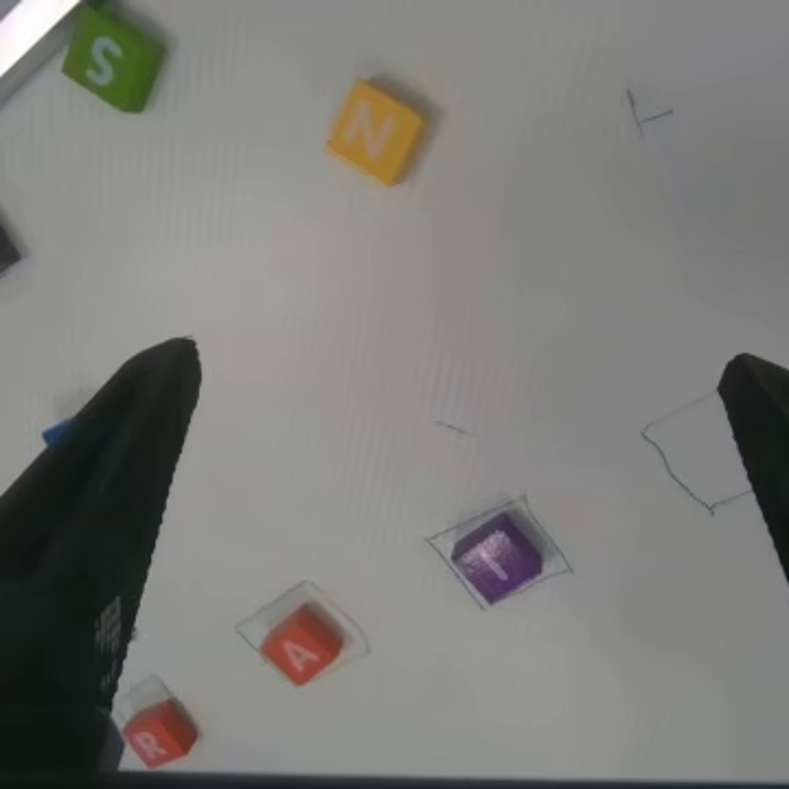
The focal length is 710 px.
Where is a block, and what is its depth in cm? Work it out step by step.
Pixel: (378, 128)
Endpoints: (341, 112), (410, 153)
Span in the image = √((410 − 341)² + (153 − 112)²) = 80 px
Physical span ≈ 3.1 cm
Distance from the camera = focal length × physical span / span in the image = 710 × 3.1 / 80 = 27.5 cm
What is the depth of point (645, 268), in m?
0.281
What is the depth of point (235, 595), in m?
0.372
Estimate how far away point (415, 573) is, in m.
0.346
